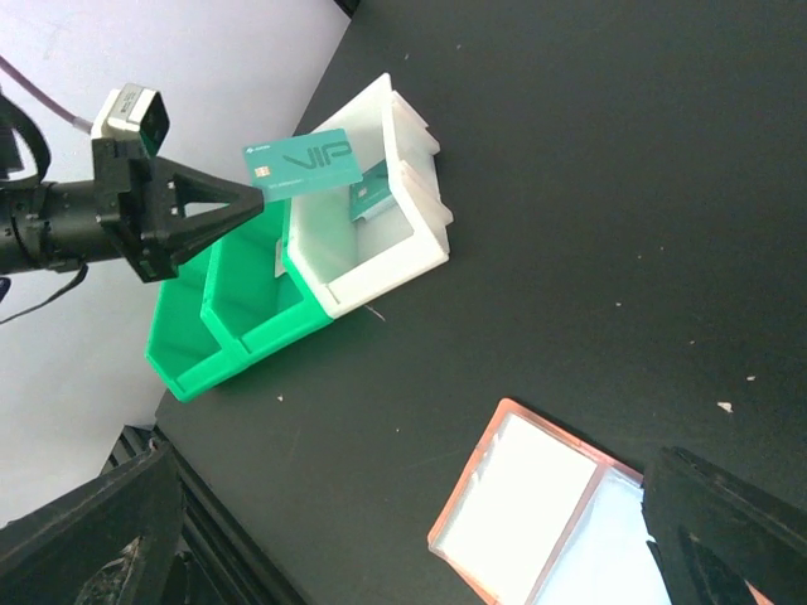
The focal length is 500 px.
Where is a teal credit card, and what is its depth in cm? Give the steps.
Position in the image: (300, 164)
Opposite edges: (251, 176), (353, 153)
Apparent span = √((353 − 251)² + (176 − 153)²) = 105 px
Actual span ≈ 8.3 cm
Depth = focal length × actual span / apparent span = 500 × 8.3 / 105 = 39.5 cm
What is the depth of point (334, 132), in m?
0.404
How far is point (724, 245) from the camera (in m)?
0.268
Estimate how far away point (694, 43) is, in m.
0.330
